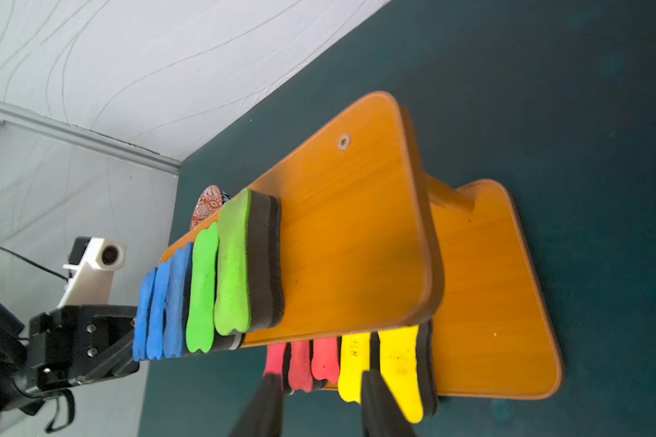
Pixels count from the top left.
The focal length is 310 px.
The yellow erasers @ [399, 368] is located fifteen centimetres from the end effector's fingertips.
